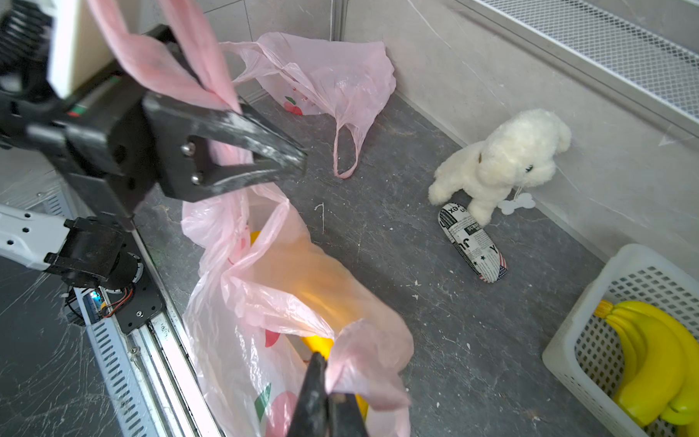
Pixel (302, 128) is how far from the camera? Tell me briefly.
Pixel (302, 128) is at a depth of 64.8 cm.
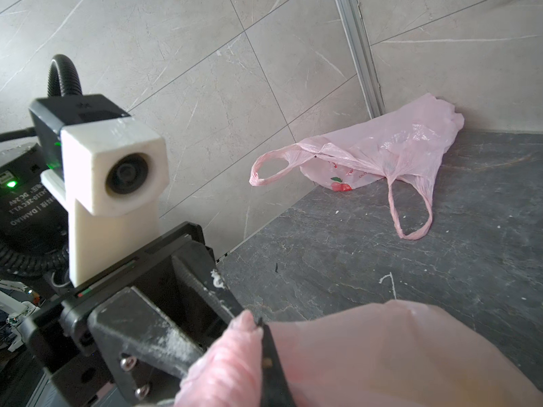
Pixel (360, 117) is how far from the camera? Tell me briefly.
Pixel (360, 117) is at a depth of 77.1 cm.
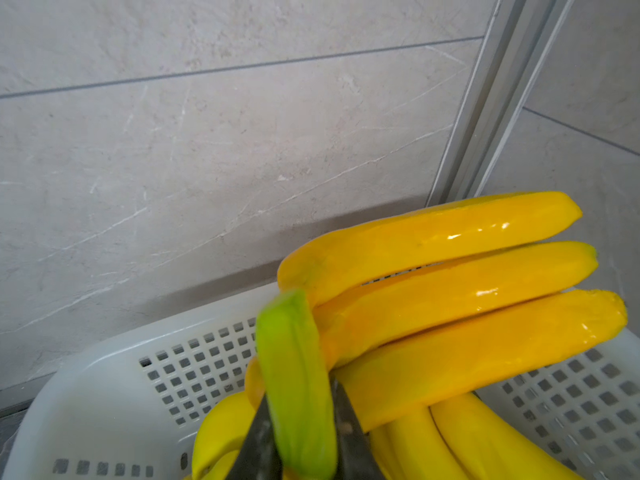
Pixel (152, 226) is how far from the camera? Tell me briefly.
Pixel (152, 226) is at a depth of 21.2 cm.
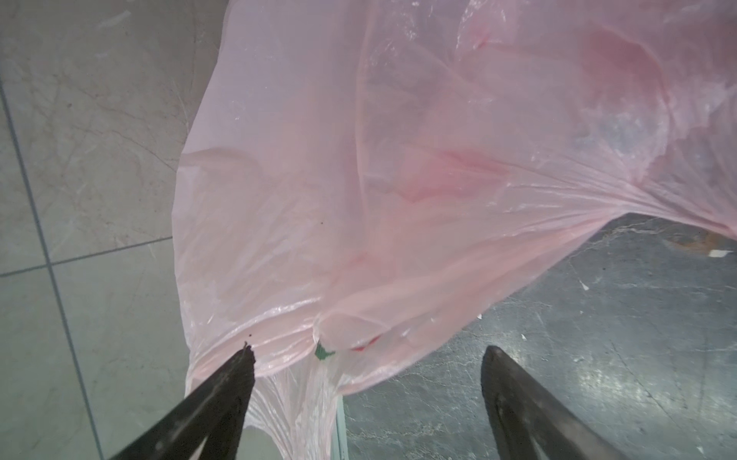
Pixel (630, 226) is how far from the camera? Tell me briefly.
Pixel (630, 226) is at a depth of 15.1 cm.
